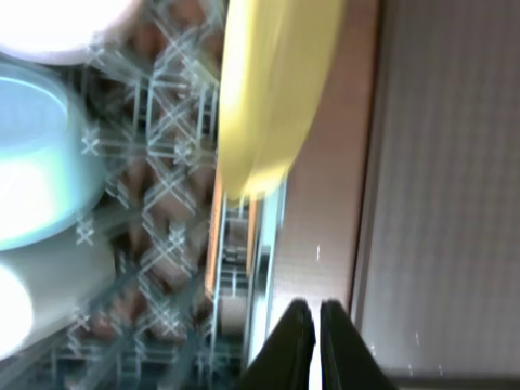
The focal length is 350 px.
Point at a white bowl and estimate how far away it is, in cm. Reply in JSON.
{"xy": [33, 182], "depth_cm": 19.4}
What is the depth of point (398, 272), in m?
0.324
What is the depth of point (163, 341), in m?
0.306
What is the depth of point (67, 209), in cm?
21.2
